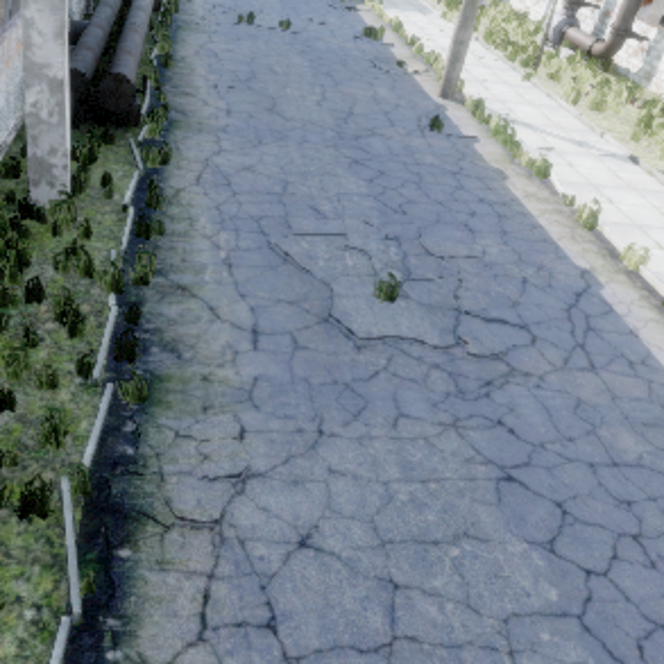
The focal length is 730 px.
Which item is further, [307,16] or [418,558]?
[307,16]

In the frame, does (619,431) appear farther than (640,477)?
Yes

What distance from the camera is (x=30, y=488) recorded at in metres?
6.44

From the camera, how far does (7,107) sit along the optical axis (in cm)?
1265

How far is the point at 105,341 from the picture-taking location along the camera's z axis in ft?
28.2

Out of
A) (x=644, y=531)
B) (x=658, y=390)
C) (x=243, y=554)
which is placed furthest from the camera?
(x=658, y=390)

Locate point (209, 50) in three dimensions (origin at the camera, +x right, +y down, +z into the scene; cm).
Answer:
(-368, -831, 2091)

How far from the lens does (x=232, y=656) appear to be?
230 inches

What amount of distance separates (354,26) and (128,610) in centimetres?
2549

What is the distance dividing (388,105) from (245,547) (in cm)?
1513

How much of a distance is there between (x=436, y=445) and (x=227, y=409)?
2418 mm

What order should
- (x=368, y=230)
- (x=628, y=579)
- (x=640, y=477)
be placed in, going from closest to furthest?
1. (x=628, y=579)
2. (x=640, y=477)
3. (x=368, y=230)

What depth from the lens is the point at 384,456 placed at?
8138 mm

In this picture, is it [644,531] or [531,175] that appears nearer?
[644,531]

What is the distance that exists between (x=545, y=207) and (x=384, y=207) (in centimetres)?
364

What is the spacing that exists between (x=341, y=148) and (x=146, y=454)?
10343 mm

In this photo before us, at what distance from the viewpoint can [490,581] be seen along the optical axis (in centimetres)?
704

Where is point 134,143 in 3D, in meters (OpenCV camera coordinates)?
(-4.00, -3.80, 14.16)

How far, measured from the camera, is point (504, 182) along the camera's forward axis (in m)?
16.0

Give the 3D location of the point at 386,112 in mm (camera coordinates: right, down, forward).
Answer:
(1320, -5703, 18807)

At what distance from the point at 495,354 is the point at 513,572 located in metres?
3.69

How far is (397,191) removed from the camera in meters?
14.5

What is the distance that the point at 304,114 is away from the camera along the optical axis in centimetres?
1753
